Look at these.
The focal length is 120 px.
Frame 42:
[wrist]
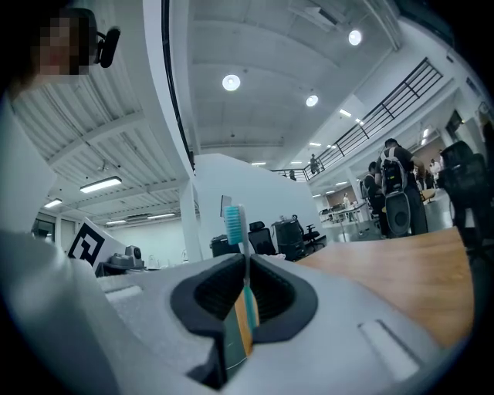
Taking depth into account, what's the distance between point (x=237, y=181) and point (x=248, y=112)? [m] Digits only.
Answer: 3.82
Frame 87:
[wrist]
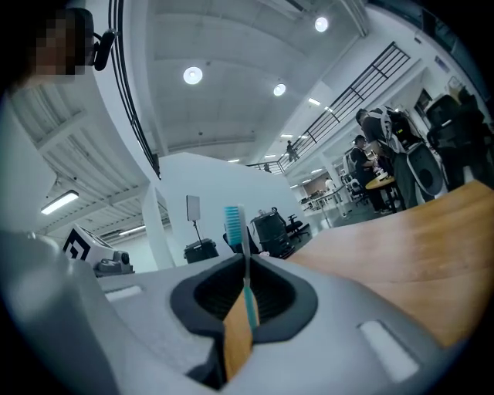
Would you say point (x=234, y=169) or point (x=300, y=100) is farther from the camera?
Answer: point (x=300, y=100)
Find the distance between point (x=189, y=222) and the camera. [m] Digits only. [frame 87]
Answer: 2.46
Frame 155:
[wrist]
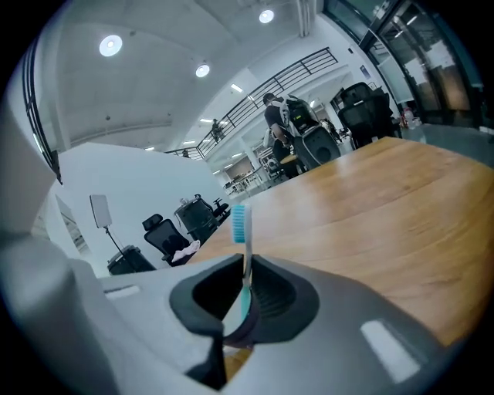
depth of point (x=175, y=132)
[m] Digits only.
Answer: 5.99
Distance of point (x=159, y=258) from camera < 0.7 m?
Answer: no
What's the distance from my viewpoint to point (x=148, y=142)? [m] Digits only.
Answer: 5.30
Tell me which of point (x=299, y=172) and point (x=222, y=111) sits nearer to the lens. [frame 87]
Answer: point (x=222, y=111)
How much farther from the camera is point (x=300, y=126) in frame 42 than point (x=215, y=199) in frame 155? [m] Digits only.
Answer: 1.99
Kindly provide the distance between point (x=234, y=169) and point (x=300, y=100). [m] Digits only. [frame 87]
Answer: 4.72
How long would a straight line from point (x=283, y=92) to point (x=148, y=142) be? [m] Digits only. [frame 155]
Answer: 7.55
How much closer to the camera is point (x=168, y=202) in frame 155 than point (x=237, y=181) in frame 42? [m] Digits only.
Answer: 0.99
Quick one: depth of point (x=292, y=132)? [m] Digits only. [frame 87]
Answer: 7.19
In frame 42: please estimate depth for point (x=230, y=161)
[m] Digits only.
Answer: 3.58
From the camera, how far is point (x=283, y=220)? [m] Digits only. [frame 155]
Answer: 0.37
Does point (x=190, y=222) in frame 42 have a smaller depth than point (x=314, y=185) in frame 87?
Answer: yes
